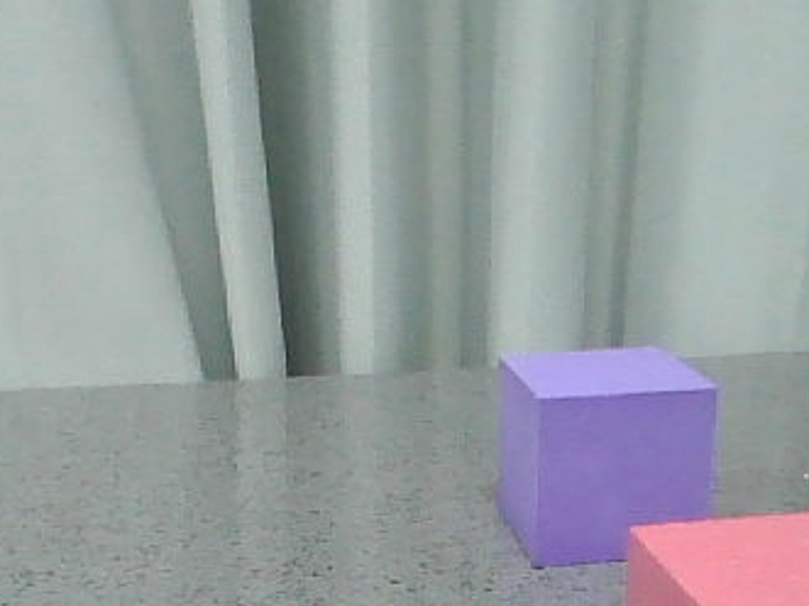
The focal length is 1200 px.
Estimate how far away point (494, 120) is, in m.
0.642
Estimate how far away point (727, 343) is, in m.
0.685
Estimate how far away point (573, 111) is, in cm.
62.9
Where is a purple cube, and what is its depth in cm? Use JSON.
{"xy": [607, 428], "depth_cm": 39.2}
